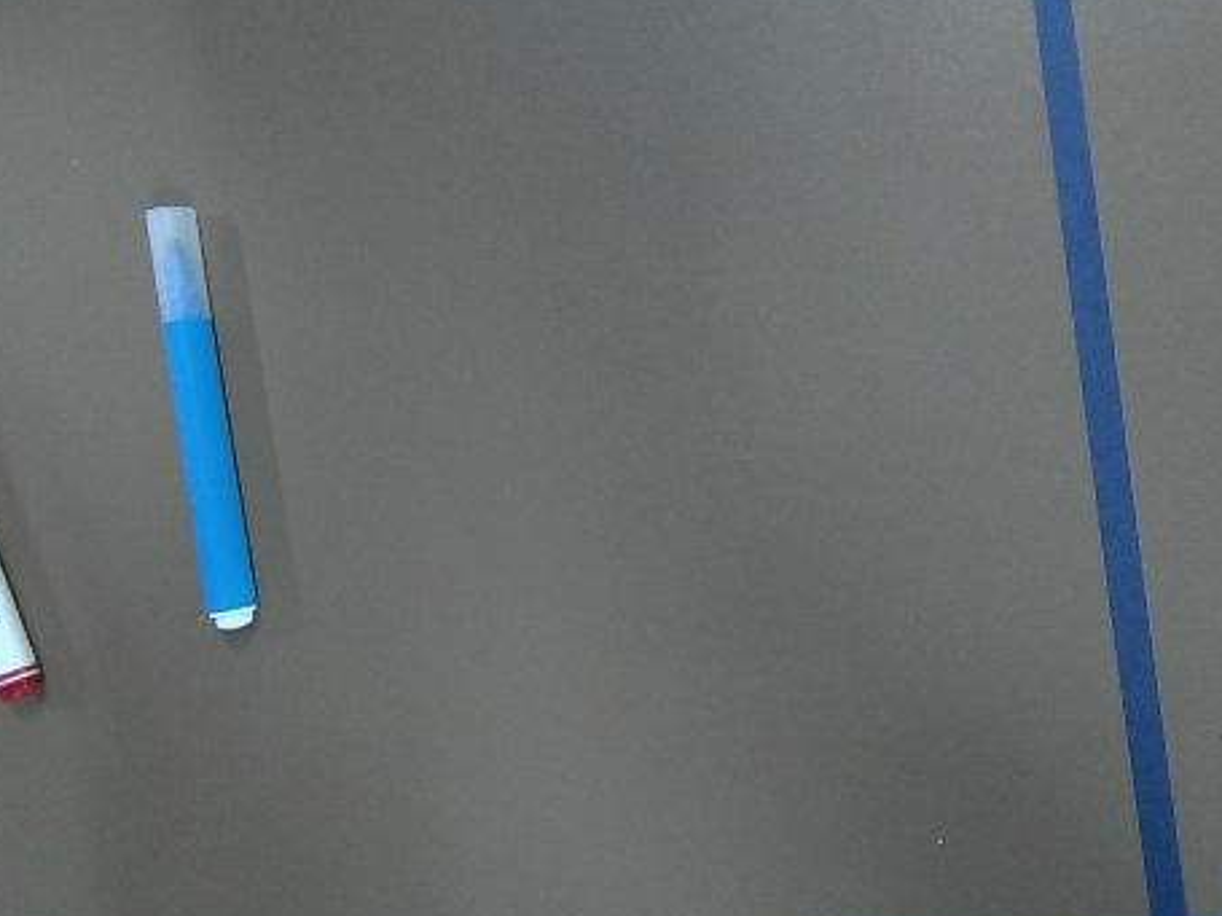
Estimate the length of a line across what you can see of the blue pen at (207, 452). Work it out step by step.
Actual span ≈ 13.3 cm
Edge pixels: (170, 208), (235, 627)
Span in the image = √((235 - 170)² + (627 - 208)²) = 424 px
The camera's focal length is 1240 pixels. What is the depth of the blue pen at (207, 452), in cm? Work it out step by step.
Depth = focal length · actual span / span in the image = 1240 · 13.3 / 424 = 38.9 cm
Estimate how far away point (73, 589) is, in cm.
41.2
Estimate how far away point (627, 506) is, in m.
0.377
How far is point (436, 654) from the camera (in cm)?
39.0
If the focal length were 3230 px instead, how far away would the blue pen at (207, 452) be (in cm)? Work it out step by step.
Depth = focal length · actual span / span in the image = 3230 · 13.3 / 424 = 101.3 cm
